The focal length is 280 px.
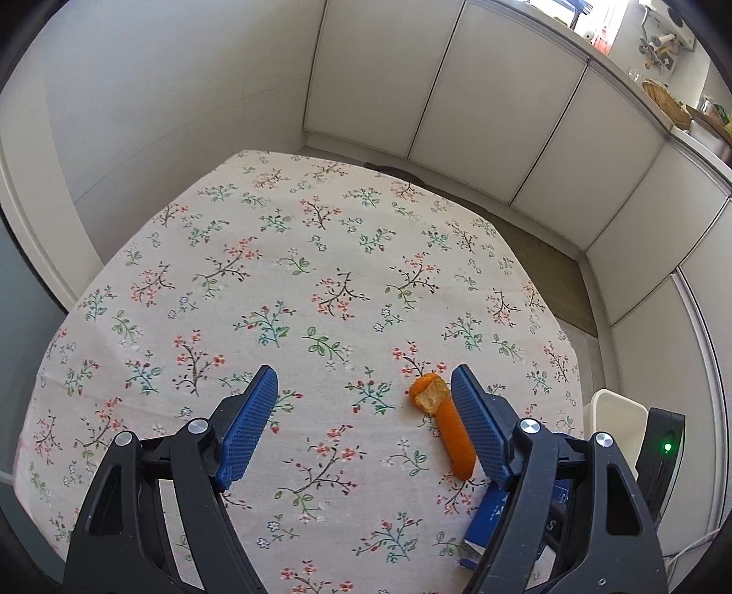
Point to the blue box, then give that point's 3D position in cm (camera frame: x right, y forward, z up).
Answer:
[495, 507], at (10.8, 16.9, -17.5)

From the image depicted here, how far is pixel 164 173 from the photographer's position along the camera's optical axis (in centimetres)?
39.8

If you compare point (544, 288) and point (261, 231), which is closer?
point (261, 231)

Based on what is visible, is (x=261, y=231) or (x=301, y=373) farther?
(x=261, y=231)

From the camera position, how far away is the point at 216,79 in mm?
383

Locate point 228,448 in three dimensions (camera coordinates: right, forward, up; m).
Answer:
(-0.039, 0.066, -0.043)

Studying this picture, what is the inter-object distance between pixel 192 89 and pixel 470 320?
61.2 centimetres

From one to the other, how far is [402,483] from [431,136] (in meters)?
0.925

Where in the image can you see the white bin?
[615, 420]

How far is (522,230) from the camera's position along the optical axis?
957mm

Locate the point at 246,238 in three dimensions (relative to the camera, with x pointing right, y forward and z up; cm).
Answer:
(-13.2, 29.1, 6.7)

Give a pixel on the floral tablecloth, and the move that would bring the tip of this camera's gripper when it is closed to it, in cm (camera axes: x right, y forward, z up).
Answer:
[298, 282], offset (-6.7, 14.6, 5.1)

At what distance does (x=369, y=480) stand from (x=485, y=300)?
9.55 inches

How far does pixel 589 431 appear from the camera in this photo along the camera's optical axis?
24.7 cm

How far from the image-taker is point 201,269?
259 mm

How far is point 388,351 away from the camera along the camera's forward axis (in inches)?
10.14

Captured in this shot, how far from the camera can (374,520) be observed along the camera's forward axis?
6.58 inches

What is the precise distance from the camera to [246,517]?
0.147 meters

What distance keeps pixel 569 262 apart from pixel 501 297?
3.010ft

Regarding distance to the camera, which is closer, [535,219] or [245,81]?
[245,81]
